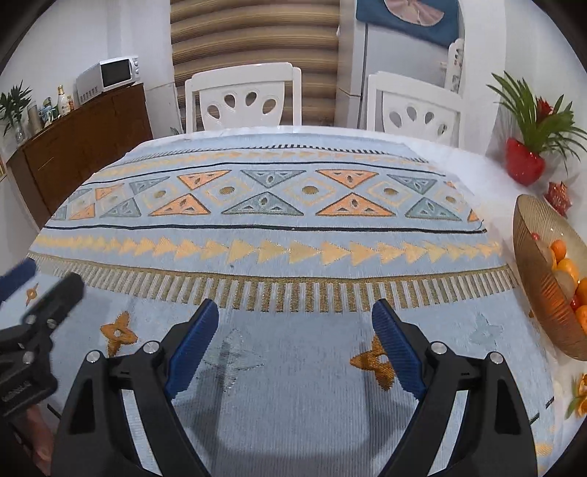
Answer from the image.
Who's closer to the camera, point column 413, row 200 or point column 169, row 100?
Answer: Point column 413, row 200.
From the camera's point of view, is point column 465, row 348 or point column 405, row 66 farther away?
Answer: Point column 405, row 66.
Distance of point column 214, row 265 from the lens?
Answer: About 183 mm.
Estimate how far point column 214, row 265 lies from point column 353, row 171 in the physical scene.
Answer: About 213 mm.
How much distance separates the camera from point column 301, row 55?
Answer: About 1215 mm.
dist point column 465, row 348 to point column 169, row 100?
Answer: About 2120 mm.
